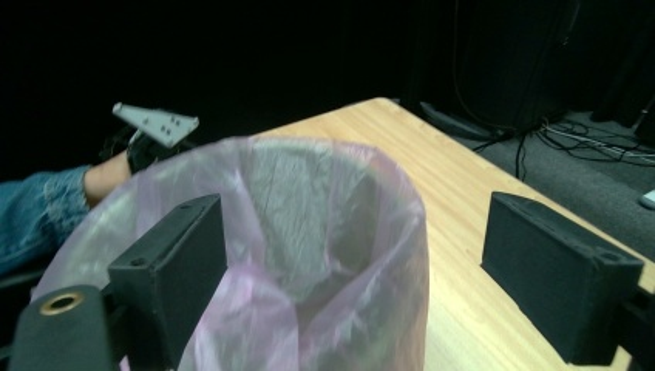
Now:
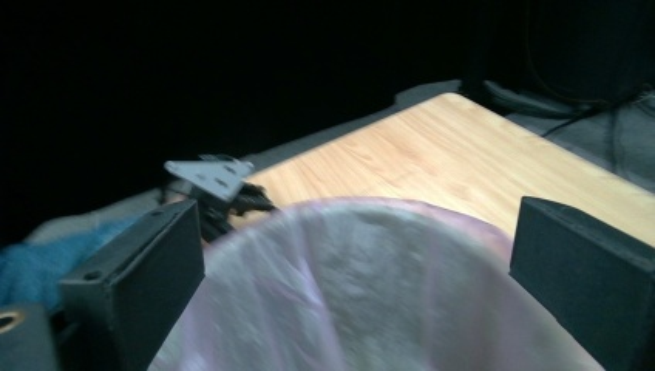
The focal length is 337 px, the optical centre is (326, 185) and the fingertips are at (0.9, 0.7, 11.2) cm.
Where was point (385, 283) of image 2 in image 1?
[299, 199]
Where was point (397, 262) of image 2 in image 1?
[311, 184]
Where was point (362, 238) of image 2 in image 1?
[285, 167]
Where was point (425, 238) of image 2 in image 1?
[333, 165]
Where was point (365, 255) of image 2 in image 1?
[286, 179]
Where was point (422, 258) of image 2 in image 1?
[329, 180]
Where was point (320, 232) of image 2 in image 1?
[252, 161]
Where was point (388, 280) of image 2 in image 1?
[302, 197]
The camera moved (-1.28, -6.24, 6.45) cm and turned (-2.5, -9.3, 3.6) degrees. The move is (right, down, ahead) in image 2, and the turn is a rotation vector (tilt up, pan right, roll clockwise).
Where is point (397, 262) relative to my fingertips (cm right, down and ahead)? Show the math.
In image 1: (311, 184)
Lens distortion: small
Corrected for the turn = (311, 184) rotated by (2.5, 9.3, -3.6) degrees = (365, 168)
Parallax in y = 168 - 262 = -94 px
Pixels from centre = 168 - 185 = -17 px
Depth = (focal length * move down - pixels from centre * move ahead) / parallax = (337 * (-6.24) - (-17) * 6.45) / (-94) = (-2102.88 - (-109.65)) / (-94) = -1993.23 / (-94) = 21.2 cm
Right of the camera = (x - centre x) * depth / focal length = (397 - 326) * 21.2 / 337 = 4.5 cm
Down from the camera = (y - centre y) * depth / focal length = (262 - 185) * 21.2 / 337 = 4.8 cm
From the fingertips = (right, down, depth) - fingertips = (4.5, 4.8, 21.2) - (0.9, 0.7, 11.2) = (3.6, 4.1, 10.0) cm
If I closed now, would that point be between the fingertips? no
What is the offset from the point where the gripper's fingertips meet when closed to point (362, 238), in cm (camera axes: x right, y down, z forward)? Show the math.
In image 1: (285, 167)
Lens distortion: small
Corrected for the turn = (285, 167) rotated by (2.5, 9.3, -3.6) degrees = (338, 153)
Parallax in y = 153 - 238 = -85 px
Pixels from centre = 153 - 185 = -32 px
Depth = (focal length * move down - pixels from centre * move ahead) / parallax = (337 * (-6.24) - (-32) * 6.45) / (-85) = (-2102.88 - (-206.4)) / (-85) = -1896.48 / (-85) = 22.3 cm
Right of the camera = (x - centre x) * depth / focal length = (362 - 326) * 22.3 / 337 = 2.4 cm
Down from the camera = (y - centre y) * depth / focal length = (238 - 185) * 22.3 / 337 = 3.5 cm
From the fingertips = (right, down, depth) - fingertips = (2.4, 3.5, 22.3) - (0.9, 0.7, 11.2) = (1.5, 2.8, 11.1) cm
If I closed now, would that point be between the fingertips? no
